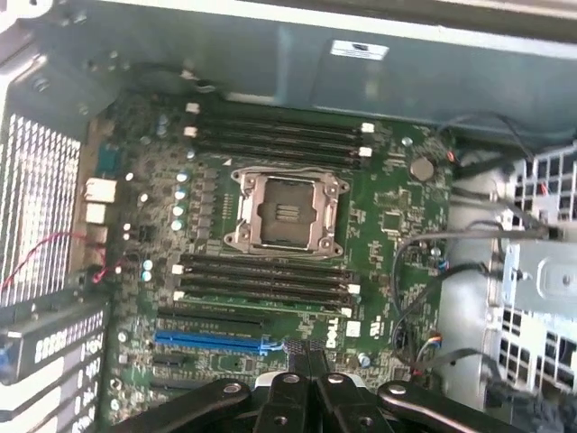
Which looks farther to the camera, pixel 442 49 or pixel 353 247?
pixel 353 247

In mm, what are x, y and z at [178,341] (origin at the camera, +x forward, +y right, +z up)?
(300, -93, -102)

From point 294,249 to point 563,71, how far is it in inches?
8.50

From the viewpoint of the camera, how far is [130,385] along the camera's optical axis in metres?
0.31

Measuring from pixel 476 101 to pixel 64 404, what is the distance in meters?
0.37

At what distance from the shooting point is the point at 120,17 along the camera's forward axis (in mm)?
192

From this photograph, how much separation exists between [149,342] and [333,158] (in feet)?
0.75

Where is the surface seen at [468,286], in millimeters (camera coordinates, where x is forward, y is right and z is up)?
(333, 171, -62)

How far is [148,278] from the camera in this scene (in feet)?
0.99

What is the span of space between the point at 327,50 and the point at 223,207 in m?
0.16

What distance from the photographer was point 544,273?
0.24 meters

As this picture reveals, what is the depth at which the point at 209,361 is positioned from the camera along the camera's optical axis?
1.017ft

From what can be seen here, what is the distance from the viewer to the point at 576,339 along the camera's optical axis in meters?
0.25

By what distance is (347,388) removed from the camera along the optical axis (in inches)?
3.78

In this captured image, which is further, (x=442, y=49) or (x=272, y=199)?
(x=272, y=199)

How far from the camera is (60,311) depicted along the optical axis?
248 mm

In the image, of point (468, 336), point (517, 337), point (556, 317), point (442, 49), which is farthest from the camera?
point (468, 336)

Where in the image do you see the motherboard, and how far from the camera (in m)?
[380, 217], 0.317 m
